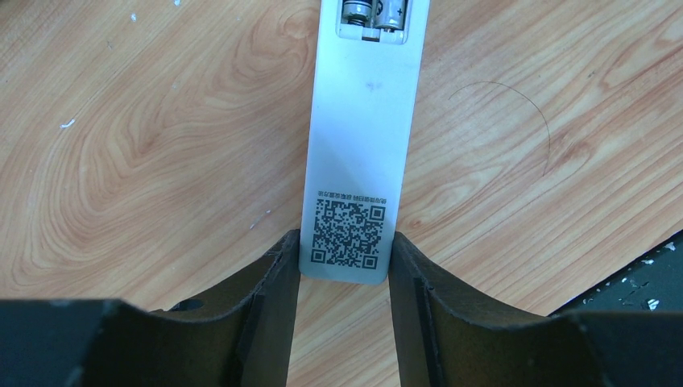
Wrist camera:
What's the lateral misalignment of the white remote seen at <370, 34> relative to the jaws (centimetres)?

Best guess: 0.9cm right.

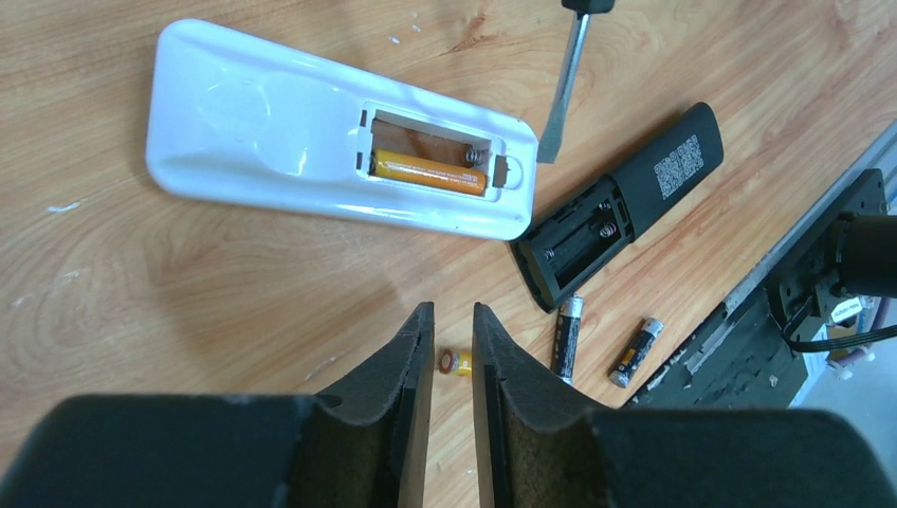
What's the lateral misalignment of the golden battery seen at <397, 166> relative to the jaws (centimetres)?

Best guess: 1.8cm left.

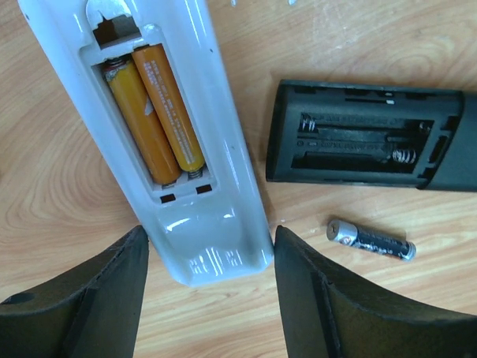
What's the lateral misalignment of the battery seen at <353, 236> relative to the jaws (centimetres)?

Best guess: 6.4cm right.

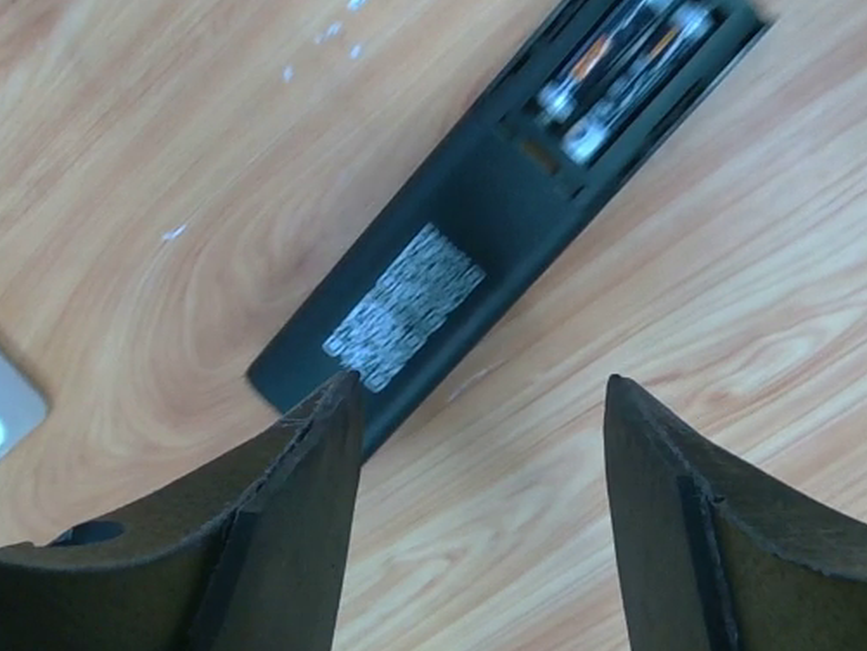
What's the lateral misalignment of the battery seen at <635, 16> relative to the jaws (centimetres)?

Best guess: 3.4cm right.

